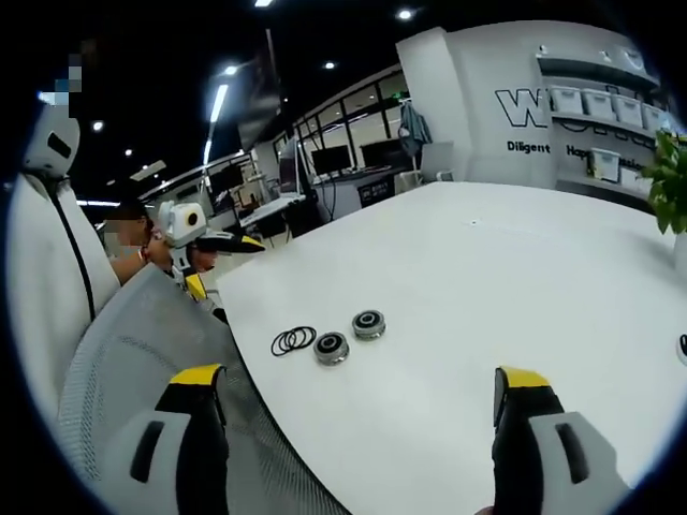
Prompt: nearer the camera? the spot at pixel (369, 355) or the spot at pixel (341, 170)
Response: The spot at pixel (369, 355) is in front.

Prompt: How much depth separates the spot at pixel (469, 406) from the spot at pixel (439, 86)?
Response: My estimate is 65.1 in.

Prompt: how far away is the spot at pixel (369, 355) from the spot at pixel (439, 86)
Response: ~108.2 in

